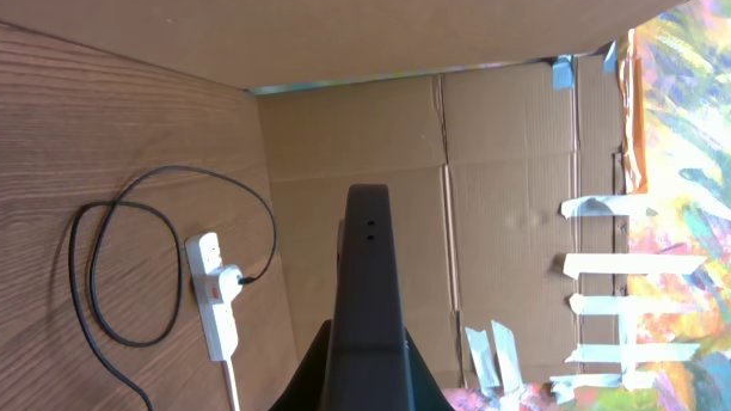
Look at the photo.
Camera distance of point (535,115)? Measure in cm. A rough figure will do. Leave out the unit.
89

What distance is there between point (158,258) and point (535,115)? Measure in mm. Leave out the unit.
813

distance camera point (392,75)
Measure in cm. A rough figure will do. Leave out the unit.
89

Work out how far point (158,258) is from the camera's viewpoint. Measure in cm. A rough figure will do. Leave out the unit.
52

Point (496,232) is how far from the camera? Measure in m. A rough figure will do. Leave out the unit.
0.95

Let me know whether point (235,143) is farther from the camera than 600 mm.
yep

